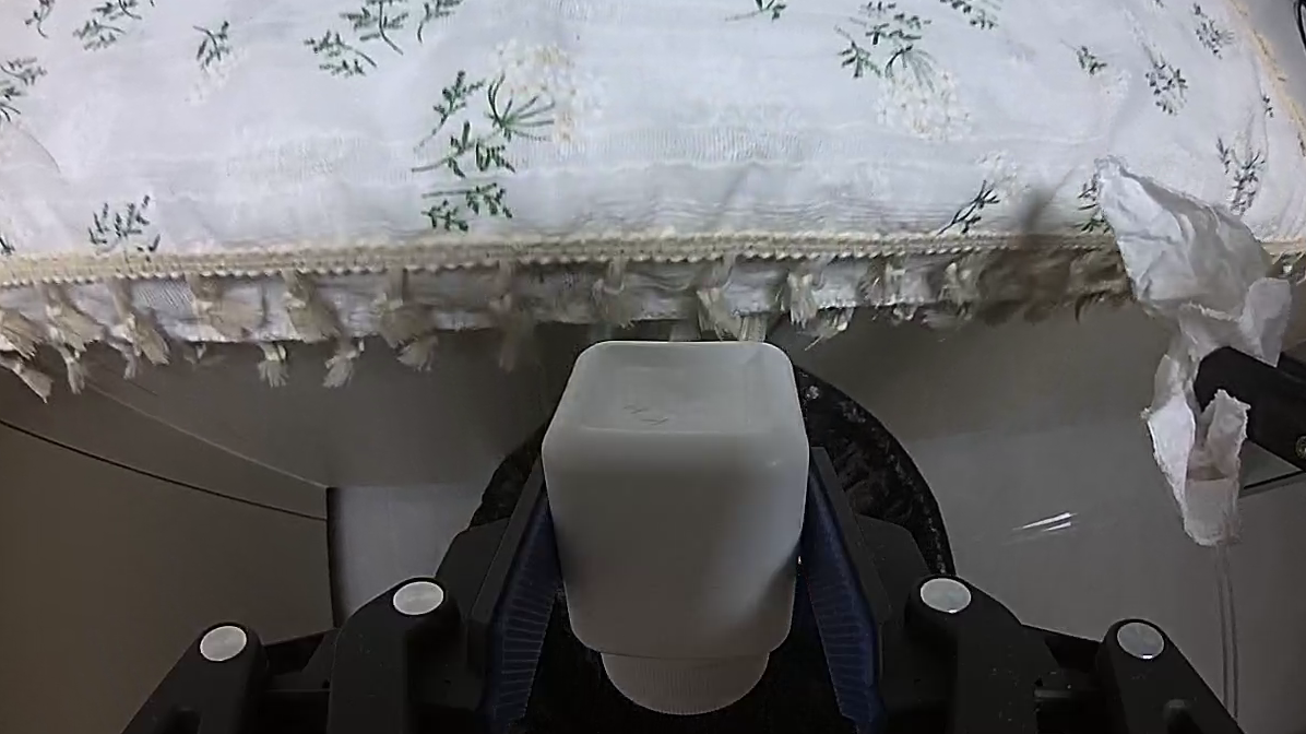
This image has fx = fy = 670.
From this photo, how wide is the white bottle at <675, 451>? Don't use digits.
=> thirty-seven millimetres
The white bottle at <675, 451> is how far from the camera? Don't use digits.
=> ninety-four millimetres
